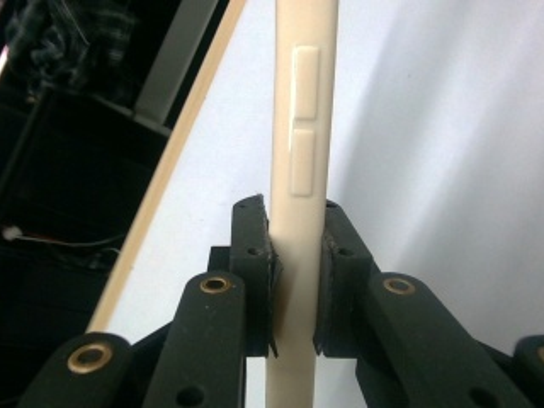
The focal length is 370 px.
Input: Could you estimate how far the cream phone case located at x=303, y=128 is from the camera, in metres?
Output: 0.077 metres
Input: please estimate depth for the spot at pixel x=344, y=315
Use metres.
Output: 0.080 metres
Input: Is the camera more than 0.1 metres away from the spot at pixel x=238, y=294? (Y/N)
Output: N
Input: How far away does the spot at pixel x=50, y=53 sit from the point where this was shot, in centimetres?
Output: 83.9 centimetres
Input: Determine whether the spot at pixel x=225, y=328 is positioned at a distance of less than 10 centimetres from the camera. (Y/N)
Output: Y
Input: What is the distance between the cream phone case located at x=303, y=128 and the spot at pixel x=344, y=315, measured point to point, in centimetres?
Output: 4.1 centimetres
